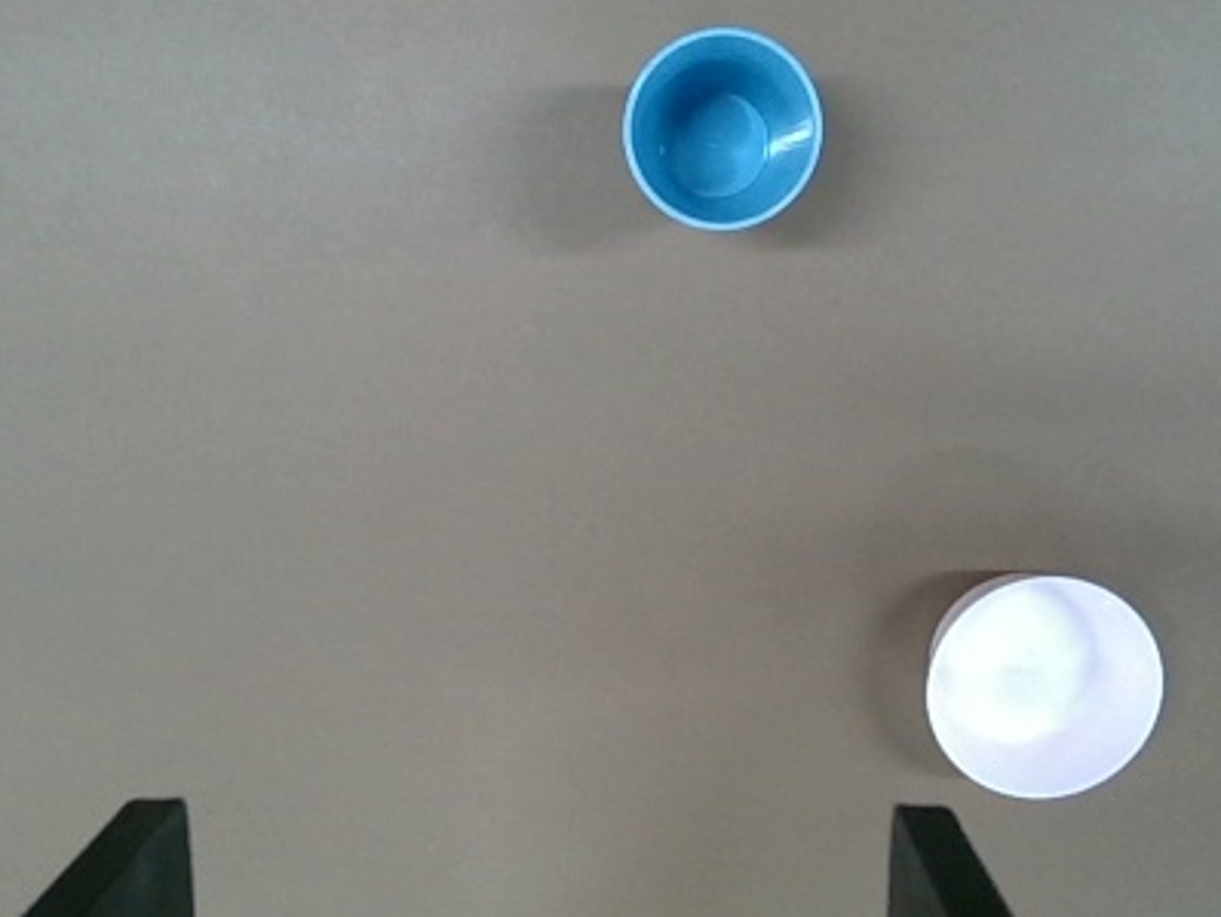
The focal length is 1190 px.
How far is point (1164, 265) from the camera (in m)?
0.601
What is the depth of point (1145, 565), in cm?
62.5
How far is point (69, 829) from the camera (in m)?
0.672
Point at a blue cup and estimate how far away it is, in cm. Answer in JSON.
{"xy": [722, 108], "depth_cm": 57.4}
